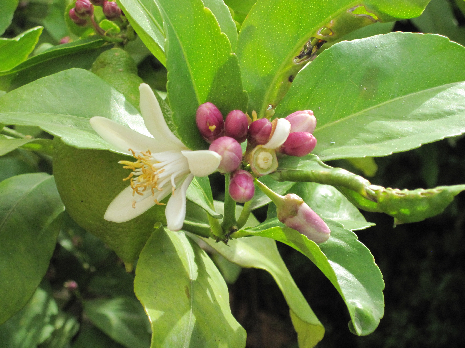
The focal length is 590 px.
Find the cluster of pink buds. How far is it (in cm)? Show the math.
Position in the image: (257, 145)
Opposite edges: (210, 145), (316, 139)
Size in the image = √((316 - 210)² + (145 - 139)²) = 106 px
True size ≈ 3.4 cm
Distance from the camera = focal length × true size / size in the image = 590 × 3.4 / 106 = 18.9 cm
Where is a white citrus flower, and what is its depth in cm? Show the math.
Position in the image: (154, 164)
Opposite edges: (139, 86), (172, 229)
Size in the image = √((172 - 139)² + (229 - 86)²) = 147 px
True size ≈ 4.8 cm
Distance from the camera = focal length × true size / size in the image = 590 × 4.8 / 147 = 19.3 cm
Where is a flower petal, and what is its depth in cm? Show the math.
Position in the image: (123, 135)
Opposite edges: (90, 122), (156, 148)
Size in the image = √((156 - 90)² + (148 - 122)²) = 71 px
True size ≈ 2.3 cm
Distance from the camera = focal length × true size / size in the image = 590 × 2.3 / 71 = 19.1 cm
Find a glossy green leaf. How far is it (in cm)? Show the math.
Position in the image: (338, 268)
Opposite edges: (275, 217), (382, 306)
Size in the image = √((382 - 275)² + (306 - 217)²) = 139 px
True size ≈ 4.6 cm
Distance from the camera = focal length × true size / size in the image = 590 × 4.6 / 139 = 19.5 cm
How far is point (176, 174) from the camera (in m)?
0.191
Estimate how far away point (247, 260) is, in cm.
24.7
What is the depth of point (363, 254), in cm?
20.0
